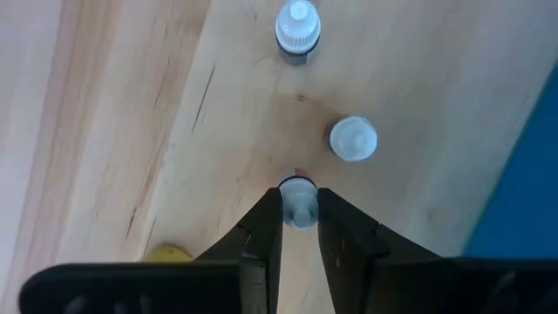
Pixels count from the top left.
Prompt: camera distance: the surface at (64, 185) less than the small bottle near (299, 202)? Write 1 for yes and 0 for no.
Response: 0

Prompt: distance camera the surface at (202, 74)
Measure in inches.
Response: 5.7 inches

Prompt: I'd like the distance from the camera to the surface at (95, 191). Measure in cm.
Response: 15.8 centimetres

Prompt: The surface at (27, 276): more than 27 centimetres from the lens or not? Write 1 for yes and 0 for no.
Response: 0

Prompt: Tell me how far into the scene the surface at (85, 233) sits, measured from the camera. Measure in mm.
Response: 161 millimetres

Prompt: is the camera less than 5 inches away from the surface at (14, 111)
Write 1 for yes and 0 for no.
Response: 0

